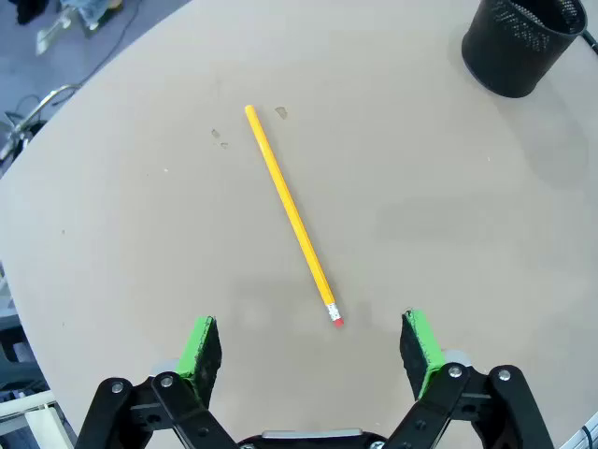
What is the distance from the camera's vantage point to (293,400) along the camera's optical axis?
9.24 inches

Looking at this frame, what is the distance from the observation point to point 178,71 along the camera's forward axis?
0.281m

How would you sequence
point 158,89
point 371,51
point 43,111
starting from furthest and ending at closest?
point 43,111
point 158,89
point 371,51

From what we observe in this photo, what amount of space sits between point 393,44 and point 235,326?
0.873ft

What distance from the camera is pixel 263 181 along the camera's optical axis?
0.840ft

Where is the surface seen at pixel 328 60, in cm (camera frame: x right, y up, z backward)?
(2.5, 14.2, -26.1)

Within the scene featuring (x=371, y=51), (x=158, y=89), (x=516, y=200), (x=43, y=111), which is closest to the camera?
(x=516, y=200)

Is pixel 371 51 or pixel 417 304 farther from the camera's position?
pixel 371 51

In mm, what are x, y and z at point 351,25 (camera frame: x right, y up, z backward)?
(47, 180, -262)

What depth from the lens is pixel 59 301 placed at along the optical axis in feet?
0.905

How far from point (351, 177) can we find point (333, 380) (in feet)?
0.494

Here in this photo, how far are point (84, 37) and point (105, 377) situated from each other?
1968 mm

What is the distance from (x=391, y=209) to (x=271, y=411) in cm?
17.8

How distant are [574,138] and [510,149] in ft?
0.251

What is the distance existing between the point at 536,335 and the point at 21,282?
0.507 m

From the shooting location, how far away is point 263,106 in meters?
0.264

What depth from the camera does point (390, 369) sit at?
0.227 m

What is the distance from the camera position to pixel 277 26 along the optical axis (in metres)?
0.272

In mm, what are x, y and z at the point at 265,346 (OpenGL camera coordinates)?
(-25, -87, -242)

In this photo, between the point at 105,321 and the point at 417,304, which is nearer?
the point at 417,304

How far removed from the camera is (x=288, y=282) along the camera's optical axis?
9.65 inches

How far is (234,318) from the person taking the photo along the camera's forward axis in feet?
0.814

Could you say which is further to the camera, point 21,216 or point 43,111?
point 43,111
